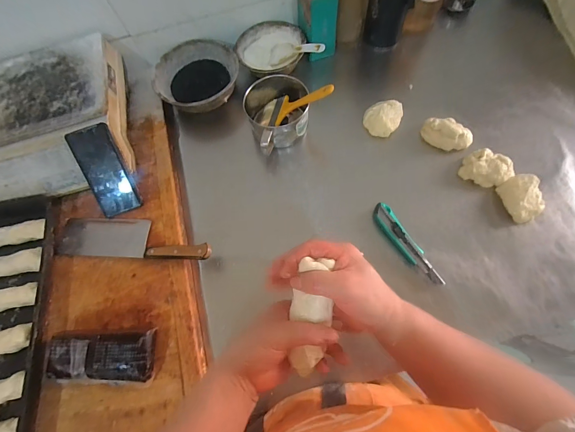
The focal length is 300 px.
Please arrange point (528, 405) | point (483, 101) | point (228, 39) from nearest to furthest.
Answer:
1. point (528, 405)
2. point (483, 101)
3. point (228, 39)

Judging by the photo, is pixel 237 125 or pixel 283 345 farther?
pixel 237 125

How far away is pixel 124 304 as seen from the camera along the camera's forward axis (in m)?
0.526

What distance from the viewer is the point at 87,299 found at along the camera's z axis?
0.532 m

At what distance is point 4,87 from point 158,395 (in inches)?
26.12

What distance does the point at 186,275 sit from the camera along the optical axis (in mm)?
538

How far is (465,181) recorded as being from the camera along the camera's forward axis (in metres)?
0.609

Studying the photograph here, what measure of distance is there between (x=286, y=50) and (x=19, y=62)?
1.862 feet

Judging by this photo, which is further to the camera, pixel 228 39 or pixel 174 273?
pixel 228 39

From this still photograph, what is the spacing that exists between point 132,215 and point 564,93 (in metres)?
0.911

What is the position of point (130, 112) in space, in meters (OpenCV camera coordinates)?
(-0.360, -0.237, 0.696)

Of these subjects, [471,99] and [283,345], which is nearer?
[283,345]

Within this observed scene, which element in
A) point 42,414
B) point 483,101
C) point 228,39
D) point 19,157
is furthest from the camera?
point 228,39

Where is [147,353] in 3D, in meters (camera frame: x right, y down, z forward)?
(-0.211, 0.209, 0.460)

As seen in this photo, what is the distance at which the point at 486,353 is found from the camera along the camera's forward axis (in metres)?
0.297

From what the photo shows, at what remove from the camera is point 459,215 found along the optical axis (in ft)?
1.939

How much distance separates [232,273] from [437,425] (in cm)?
42.3

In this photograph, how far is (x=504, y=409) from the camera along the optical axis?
0.920 ft

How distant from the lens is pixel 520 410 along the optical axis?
0.279 m

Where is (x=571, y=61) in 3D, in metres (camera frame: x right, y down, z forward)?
(0.615, -0.335, 0.658)

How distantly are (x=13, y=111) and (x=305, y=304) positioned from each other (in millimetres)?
665

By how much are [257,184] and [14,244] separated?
487 mm

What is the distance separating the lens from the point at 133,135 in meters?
0.670
